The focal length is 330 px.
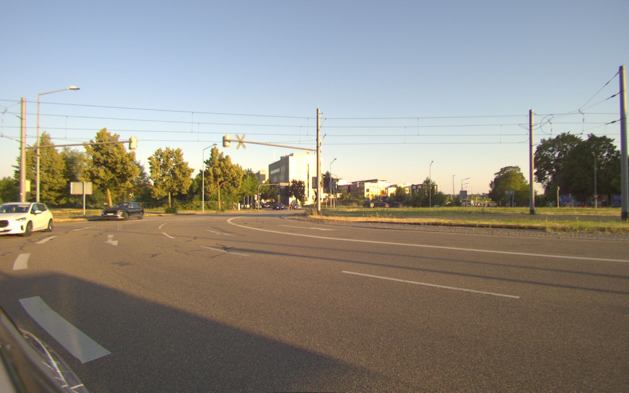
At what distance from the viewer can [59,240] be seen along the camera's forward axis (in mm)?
13772

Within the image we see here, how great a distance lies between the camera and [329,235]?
13.4 m

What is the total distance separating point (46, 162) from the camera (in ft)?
117

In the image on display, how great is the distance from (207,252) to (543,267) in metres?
8.59

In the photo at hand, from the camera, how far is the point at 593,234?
11.8 m

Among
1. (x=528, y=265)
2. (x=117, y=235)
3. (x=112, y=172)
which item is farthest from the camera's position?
(x=112, y=172)

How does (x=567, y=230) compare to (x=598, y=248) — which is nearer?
(x=598, y=248)

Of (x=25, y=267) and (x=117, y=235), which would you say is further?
(x=117, y=235)

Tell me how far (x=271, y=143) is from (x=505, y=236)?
18.3 meters

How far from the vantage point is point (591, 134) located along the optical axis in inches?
2753

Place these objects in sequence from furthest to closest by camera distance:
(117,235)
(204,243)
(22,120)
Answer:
1. (22,120)
2. (117,235)
3. (204,243)

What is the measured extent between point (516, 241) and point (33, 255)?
1497 cm

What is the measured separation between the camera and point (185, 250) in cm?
1014

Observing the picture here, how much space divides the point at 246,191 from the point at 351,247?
69984 millimetres

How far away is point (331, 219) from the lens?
23.9 m

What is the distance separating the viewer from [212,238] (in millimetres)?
13184

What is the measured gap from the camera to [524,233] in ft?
41.4

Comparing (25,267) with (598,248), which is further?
(598,248)

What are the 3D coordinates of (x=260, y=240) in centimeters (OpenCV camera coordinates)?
(-188, 167, 1256)

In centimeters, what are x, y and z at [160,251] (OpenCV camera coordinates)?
(-457, 167, 1000)

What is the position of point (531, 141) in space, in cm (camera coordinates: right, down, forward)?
(1860, -436, 2734)

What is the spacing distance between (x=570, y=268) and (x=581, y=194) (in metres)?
82.9

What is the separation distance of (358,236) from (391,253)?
4240mm
